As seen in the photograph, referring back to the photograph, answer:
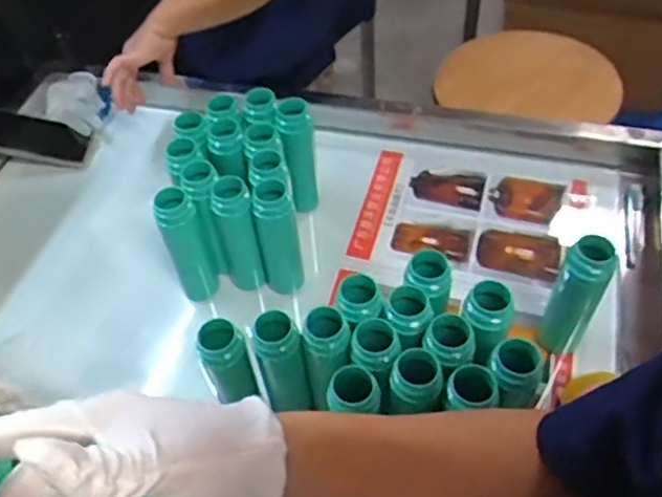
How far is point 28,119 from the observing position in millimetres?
1042

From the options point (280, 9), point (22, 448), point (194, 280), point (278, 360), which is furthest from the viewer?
point (280, 9)

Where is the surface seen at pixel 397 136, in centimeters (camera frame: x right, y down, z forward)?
(10.5, -17.7, 103.4)

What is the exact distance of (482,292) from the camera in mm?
625

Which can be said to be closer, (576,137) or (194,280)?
(194,280)

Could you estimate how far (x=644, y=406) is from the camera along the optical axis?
12.15 inches

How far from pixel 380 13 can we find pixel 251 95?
5.616 feet

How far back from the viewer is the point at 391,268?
87.0cm

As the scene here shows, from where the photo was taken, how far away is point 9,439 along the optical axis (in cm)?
25.6

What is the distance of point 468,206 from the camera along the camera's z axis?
3.046 feet

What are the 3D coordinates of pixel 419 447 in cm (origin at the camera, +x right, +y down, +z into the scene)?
(4.3, 9.8, 32.1)

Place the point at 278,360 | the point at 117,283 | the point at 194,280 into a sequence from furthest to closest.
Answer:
the point at 117,283 → the point at 194,280 → the point at 278,360

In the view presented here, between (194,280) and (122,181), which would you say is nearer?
(194,280)

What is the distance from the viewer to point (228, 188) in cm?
72.5

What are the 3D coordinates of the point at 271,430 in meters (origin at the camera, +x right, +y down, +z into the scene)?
(-0.026, 0.081, 0.287)

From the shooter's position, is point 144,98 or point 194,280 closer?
point 194,280

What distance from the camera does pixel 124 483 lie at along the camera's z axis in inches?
9.24

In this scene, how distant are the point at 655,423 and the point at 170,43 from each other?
0.88 m

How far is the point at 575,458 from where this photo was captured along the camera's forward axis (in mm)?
324

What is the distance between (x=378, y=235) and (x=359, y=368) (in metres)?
0.35

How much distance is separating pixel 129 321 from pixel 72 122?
0.38 m

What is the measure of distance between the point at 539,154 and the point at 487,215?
166mm

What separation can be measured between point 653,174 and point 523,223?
21.1 cm
